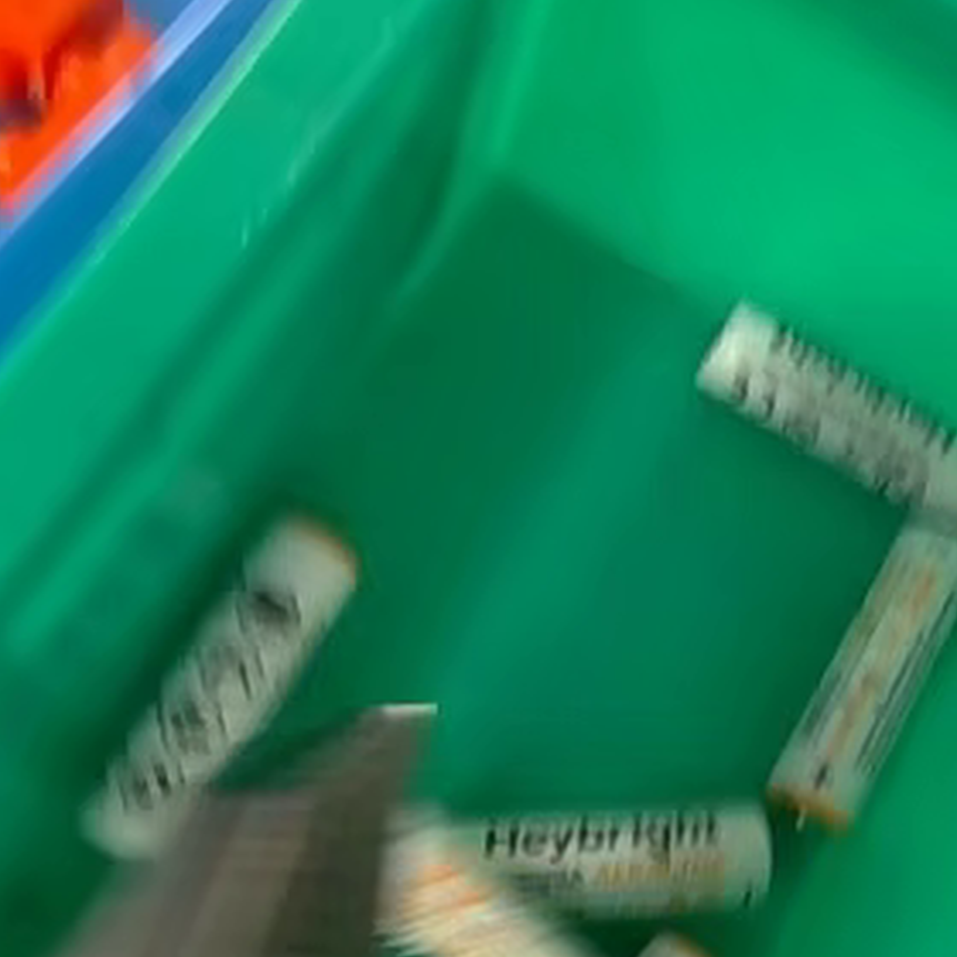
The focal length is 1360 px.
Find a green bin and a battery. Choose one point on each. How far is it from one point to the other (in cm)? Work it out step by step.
Green bin: pixel (603, 83), depth ≈ 19.5 cm
Battery: pixel (763, 370), depth ≈ 22.7 cm
Offset in the image plane ≈ 4.4 cm
Depth offset = 22.7 - 19.5 = 3.2 cm
Total distance = sqrt(offset in the image plane^2 + depth offset^2) = sqrt(4.4^2 + 3.2^2) = 5.4 cm
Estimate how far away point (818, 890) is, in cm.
21.5
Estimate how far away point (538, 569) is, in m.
0.22
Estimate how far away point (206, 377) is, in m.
0.13
